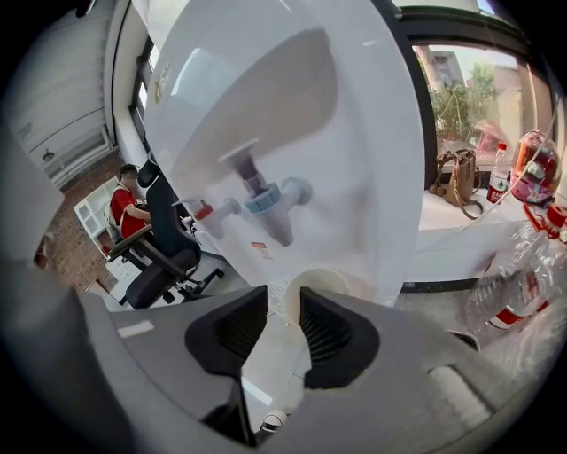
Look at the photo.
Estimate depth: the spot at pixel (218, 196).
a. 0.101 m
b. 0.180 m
b
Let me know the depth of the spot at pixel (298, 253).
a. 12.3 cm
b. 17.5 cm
b
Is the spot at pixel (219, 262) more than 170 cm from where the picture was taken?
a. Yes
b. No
b
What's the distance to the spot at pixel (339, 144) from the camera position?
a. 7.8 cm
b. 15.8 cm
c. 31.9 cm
a
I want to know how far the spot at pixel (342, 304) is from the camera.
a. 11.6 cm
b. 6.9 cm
b
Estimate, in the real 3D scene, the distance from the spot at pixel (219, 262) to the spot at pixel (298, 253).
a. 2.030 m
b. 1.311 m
b
